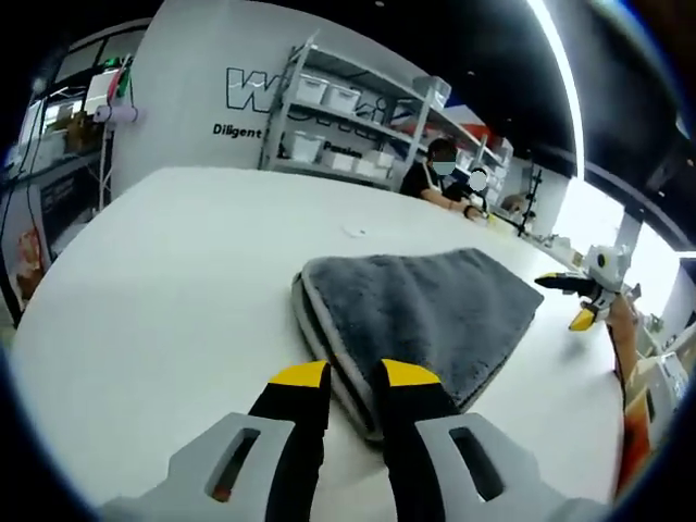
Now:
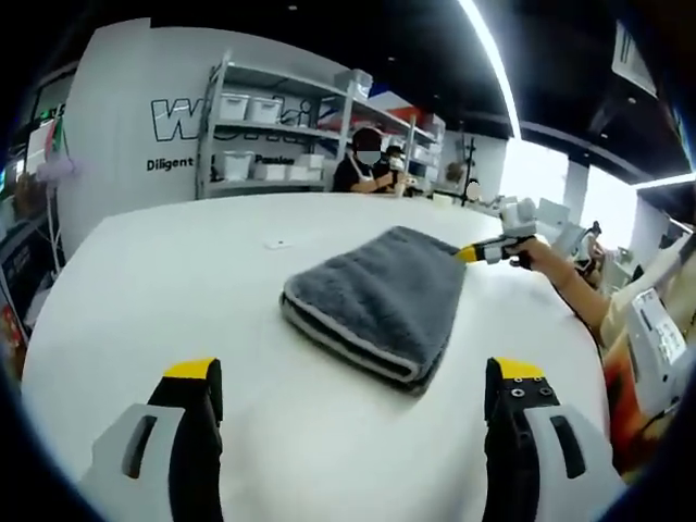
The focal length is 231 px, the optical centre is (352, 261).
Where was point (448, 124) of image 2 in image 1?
[516, 150]
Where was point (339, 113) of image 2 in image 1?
[414, 117]
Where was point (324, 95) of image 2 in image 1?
[402, 96]
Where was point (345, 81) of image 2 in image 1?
[424, 86]
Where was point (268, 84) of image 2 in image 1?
[346, 74]
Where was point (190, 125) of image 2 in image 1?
[264, 99]
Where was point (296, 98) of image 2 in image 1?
[373, 93]
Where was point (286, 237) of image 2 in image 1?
[366, 228]
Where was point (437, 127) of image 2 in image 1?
[505, 151]
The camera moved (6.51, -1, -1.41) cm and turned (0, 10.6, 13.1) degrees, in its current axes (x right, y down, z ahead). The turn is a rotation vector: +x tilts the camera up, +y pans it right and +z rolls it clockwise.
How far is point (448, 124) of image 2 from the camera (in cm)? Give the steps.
Match in image 1: (516, 150)
Lens distortion: too large to triangulate
Depth by eye ≈ 504.8 cm
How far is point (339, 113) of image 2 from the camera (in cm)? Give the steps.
Match in image 1: (414, 117)
Lens distortion: too large to triangulate
Depth by eye ≈ 290.3 cm
